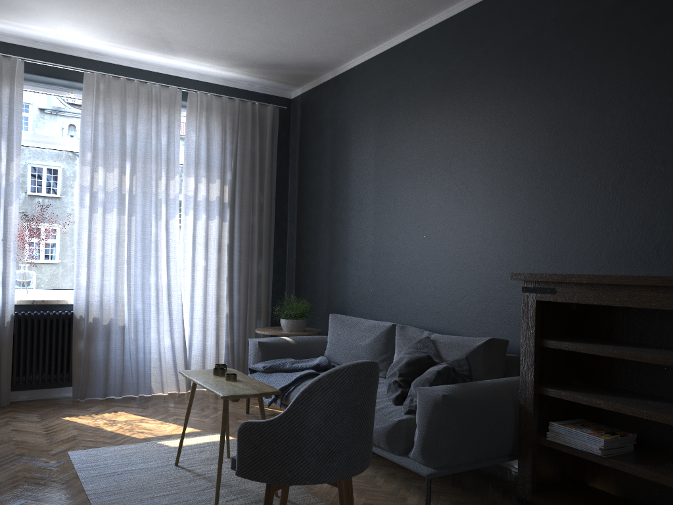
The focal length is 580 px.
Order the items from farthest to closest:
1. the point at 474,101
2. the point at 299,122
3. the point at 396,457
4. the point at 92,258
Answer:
1. the point at 299,122
2. the point at 92,258
3. the point at 474,101
4. the point at 396,457

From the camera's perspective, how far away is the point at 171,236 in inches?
207

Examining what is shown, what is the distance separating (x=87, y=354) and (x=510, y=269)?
3513 mm

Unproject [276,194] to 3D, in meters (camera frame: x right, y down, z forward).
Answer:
(-0.63, -0.70, 6.06)

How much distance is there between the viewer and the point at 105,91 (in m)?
4.99

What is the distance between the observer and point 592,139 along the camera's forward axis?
122 inches

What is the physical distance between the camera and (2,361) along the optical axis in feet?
15.0

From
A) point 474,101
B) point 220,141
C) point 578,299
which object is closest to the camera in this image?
point 578,299

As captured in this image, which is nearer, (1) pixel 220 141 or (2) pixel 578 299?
(2) pixel 578 299

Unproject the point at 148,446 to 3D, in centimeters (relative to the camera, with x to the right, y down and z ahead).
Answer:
(-119, 117, 369)

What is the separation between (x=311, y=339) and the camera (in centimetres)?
477

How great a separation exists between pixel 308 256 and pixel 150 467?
2.82 m

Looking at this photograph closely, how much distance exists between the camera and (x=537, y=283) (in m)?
2.85

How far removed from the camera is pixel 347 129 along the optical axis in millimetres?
5187

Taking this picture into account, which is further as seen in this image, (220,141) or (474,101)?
(220,141)

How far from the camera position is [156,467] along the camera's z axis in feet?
10.9

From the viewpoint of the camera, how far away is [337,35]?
4.59 meters

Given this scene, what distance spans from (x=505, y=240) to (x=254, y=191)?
288 cm

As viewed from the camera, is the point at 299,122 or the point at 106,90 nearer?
the point at 106,90

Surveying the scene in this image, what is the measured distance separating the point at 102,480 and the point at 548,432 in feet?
7.65

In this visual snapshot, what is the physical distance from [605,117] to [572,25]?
0.59m

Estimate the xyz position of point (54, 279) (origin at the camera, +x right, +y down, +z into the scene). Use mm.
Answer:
(-2502, 153, 5166)

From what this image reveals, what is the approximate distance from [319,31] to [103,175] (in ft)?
7.21
